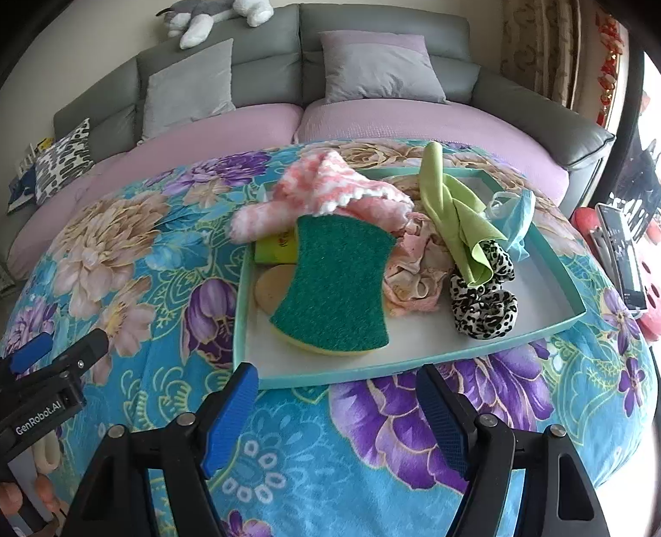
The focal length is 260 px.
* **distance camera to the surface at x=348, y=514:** 10.6 centimeters.
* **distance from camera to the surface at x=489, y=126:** 57.3 centimeters.
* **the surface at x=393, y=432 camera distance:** 14.1 centimeters.
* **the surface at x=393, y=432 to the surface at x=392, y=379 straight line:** 3.9 centimeters.
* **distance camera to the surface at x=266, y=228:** 20.8 centimeters.
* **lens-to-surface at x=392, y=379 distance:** 16.9 centimeters.
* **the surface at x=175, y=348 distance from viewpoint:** 19.5 centimeters.
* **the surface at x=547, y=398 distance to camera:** 13.4 centimeters.
